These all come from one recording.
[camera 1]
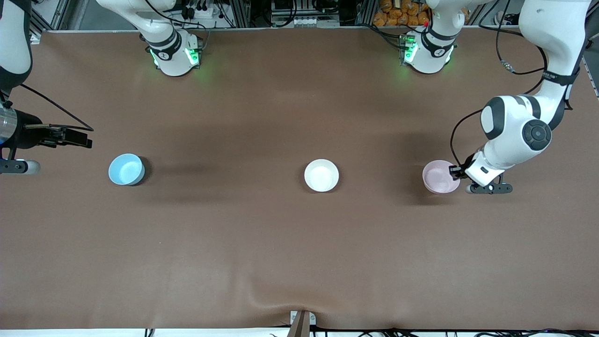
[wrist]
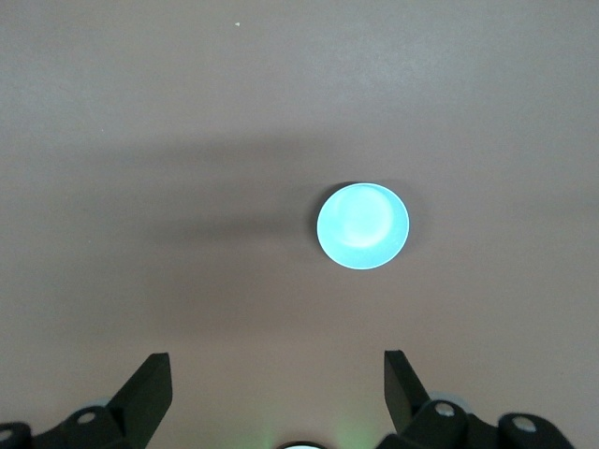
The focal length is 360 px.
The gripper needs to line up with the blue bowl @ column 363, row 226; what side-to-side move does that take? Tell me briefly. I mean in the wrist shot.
It comes to 4.0 inches to the right.
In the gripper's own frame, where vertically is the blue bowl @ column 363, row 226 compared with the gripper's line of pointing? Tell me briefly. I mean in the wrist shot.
Estimate: 0.7 inches up.
